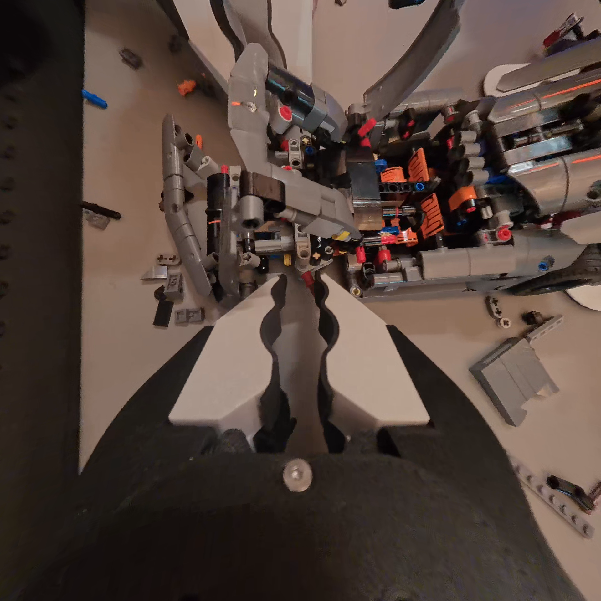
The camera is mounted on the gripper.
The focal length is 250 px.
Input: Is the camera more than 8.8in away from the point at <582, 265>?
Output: no
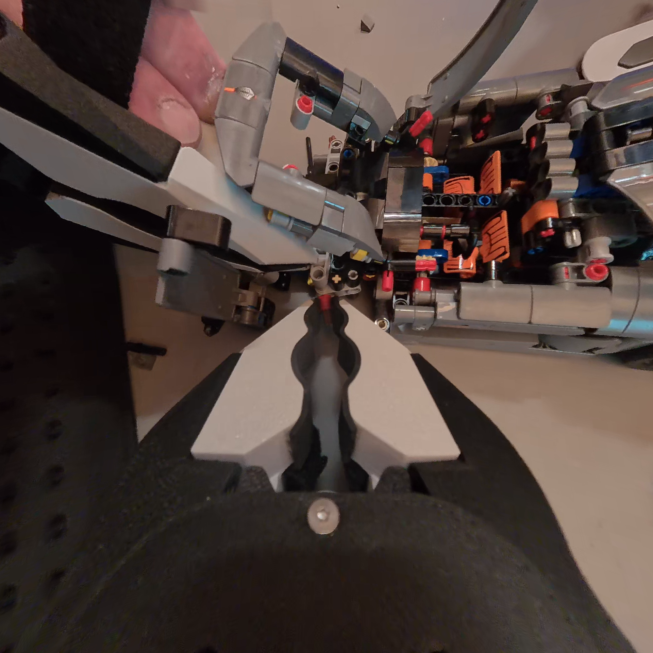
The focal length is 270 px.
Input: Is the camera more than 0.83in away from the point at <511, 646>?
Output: yes
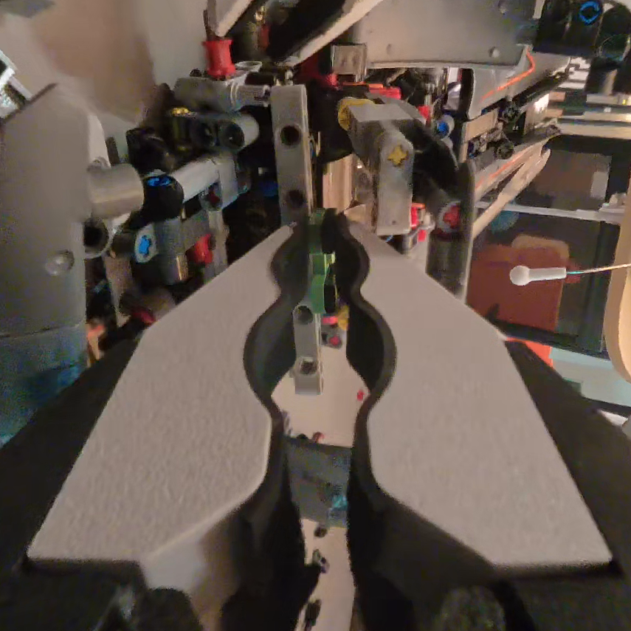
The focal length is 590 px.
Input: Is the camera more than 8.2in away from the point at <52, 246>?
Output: no
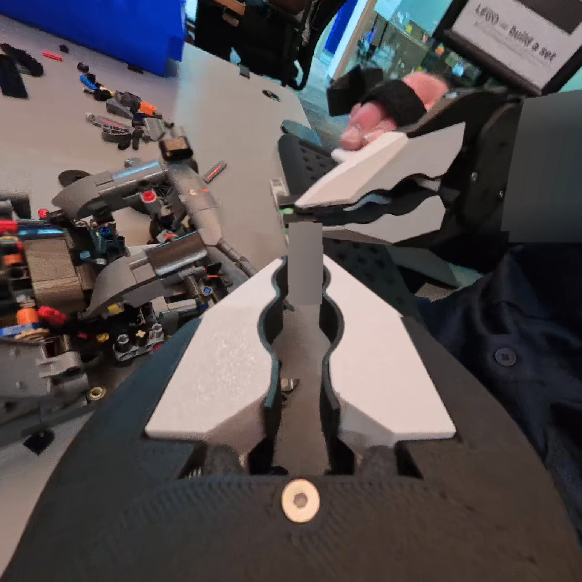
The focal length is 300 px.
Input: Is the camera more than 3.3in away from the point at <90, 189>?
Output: yes
